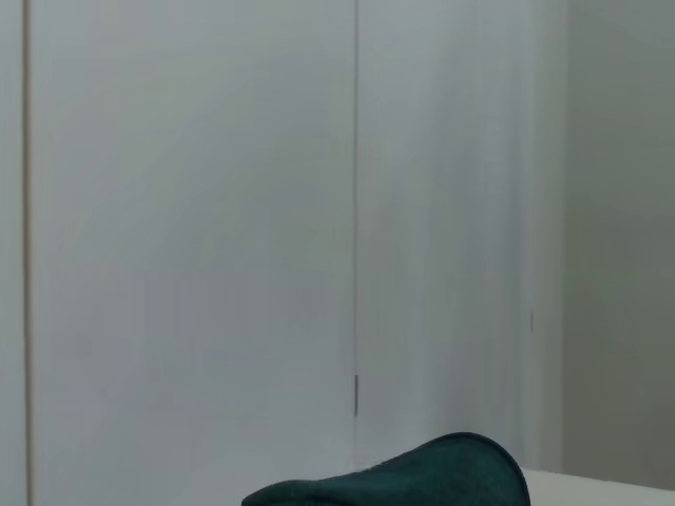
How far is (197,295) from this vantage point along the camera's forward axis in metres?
0.471

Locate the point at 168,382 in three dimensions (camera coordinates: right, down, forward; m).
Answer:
(-0.113, 0.088, 0.448)

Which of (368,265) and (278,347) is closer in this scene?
(278,347)

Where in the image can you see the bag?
[422, 474]

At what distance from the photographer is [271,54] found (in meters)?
0.542

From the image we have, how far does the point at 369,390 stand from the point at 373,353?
0.135ft

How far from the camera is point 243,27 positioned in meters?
0.509

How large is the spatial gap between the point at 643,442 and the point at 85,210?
1.674m

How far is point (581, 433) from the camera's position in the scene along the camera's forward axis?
1.740 meters

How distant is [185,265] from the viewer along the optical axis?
1.508 ft

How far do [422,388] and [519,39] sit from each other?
0.724 meters

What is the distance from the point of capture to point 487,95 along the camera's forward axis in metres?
1.055

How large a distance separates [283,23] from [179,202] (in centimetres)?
20.3

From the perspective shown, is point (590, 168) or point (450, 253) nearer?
point (450, 253)

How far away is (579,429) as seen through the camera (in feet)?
5.717

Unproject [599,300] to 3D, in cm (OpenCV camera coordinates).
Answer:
(70.8, 11.8, 170.6)

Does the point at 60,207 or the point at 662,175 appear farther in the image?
the point at 662,175

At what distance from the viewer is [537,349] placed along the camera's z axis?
1.424 metres
